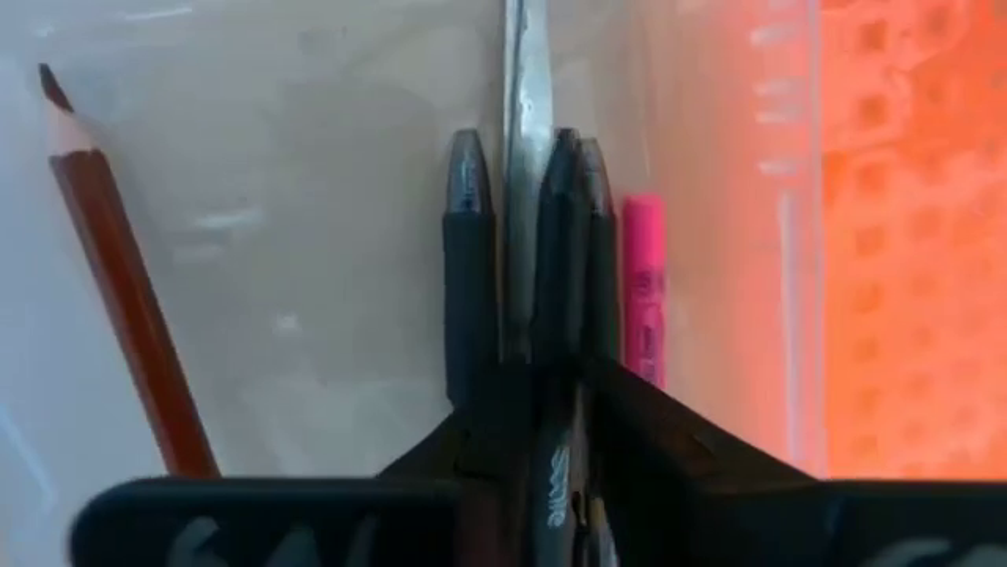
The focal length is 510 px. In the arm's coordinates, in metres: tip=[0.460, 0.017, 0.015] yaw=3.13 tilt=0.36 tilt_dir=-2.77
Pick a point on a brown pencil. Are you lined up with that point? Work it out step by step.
Brown pencil: at (129, 292)
Where the gripper would land: (554, 371)
Gap right in the image ≈ -0.077 m
Gap up in the image ≈ 0.022 m
Image right, in the arm's axes = (cos(yaw), sin(yaw)) = (cos(3.13), sin(3.13)) = (-1.000, 0.012)
Image up, in the arm's axes = (-sin(yaw), cos(yaw)) = (-0.012, -1.000)
Move = gap right × image right + gap up × image up = -0.077 × (-1.000, 0.012) + 0.022 × (-0.012, -1.000) = (0.077, -0.023) m
New position = tip + move = (0.460, 0.017) + (0.077, -0.023) = (0.537, -0.006) m
Length of the move = √(0.077² + (-0.023)²) = 0.080 m
Lined up (within 0.02 m)? 0.080 ≥ 0.02, so no
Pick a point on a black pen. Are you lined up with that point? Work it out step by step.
Black pen: at (560, 213)
Where the gripper would land: (554, 371)
Gap right in the image ≈ -0.004 m
Gap up in the image ≈ 0.034 m
Image right, in the arm's axes = (cos(yaw), sin(yaw)) = (cos(3.13), sin(3.13)) = (-1.000, 0.012)
Image up, in the arm's axes = (-sin(yaw), cos(yaw)) = (-0.012, -1.000)
Move = gap right × image right + gap up × image up = -0.004 × (-1.000, 0.012) + 0.034 × (-0.012, -1.000) = (0.004, -0.034) m
New position = tip + move = (0.460, 0.017) + (0.004, -0.034) = (0.464, -0.017) m
Length of the move = √(0.004² + (-0.034)²) = 0.034 m
Lined up (within 0.02 m)? 0.034 ≥ 0.02, so no
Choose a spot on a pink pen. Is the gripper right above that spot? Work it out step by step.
Pink pen: at (641, 284)
Where the gripper would land: (554, 371)
Gap right in the image ≈ 0.016 m
Gap up in the image ≈ 0.018 m
Image right, in the arm's axes = (cos(yaw), sin(yaw)) = (cos(3.13), sin(3.13)) = (-1.000, 0.012)
Image up, in the arm's axes = (-sin(yaw), cos(yaw)) = (-0.012, -1.000)
Move = gap right × image right + gap up × image up = 0.016 × (-1.000, 0.012) + 0.018 × (-0.012, -1.000) = (-0.016, -0.018) m
New position = tip + move = (0.460, 0.017) + (-0.016, -0.018) = (0.444, -0.001) m
Length of the move = √((-0.016)² + (-0.018)²) = 0.024 m
Lined up (within 0.02 m)? 0.024 ≥ 0.02, so no
